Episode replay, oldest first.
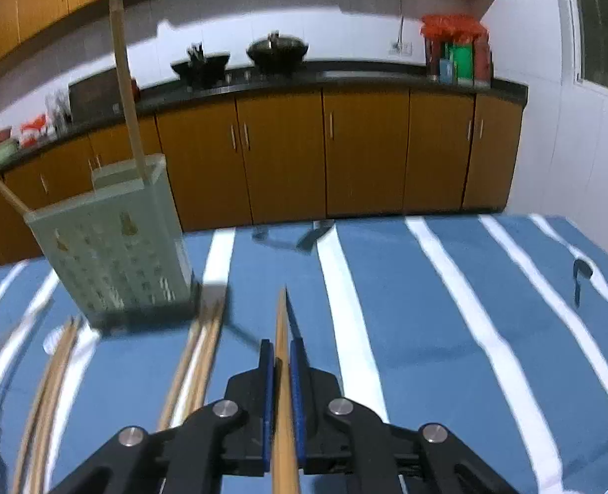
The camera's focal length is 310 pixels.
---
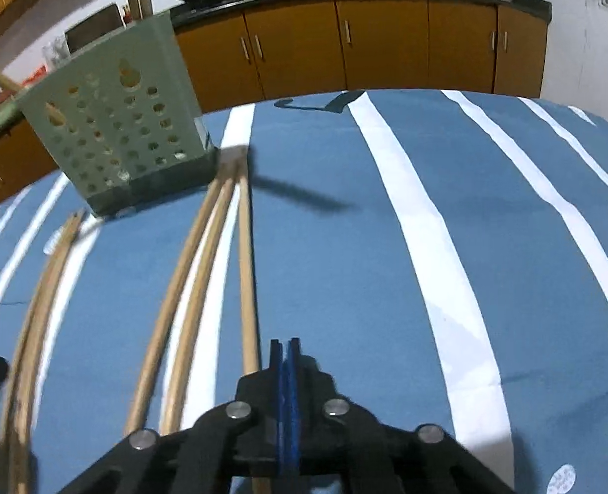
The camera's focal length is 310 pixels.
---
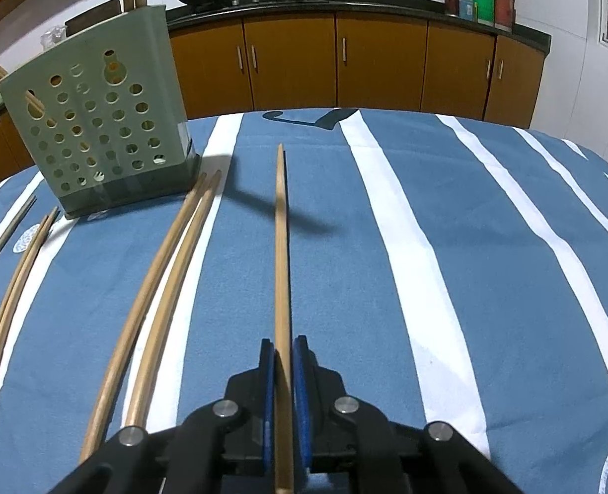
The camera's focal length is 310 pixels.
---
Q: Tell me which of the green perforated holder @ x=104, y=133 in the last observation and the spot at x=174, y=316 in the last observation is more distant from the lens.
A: The green perforated holder @ x=104, y=133 in the last observation.
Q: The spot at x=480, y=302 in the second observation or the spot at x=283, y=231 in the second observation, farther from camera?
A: The spot at x=283, y=231 in the second observation.
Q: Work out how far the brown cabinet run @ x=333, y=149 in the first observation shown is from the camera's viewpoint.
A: 1.40 m.
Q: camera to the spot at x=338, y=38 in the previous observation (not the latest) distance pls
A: 1.11 m.
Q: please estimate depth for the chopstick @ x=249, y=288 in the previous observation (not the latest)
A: 0.16 m.
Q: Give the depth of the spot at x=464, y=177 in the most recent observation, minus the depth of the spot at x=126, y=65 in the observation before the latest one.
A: 0.08 m.
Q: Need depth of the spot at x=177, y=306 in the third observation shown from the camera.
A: 0.15 m.
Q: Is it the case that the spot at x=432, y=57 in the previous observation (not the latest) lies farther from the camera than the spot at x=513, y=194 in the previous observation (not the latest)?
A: Yes.
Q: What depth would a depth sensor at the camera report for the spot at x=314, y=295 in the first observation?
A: 0.30 m.
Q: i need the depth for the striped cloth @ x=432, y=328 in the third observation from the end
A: 0.26 m.
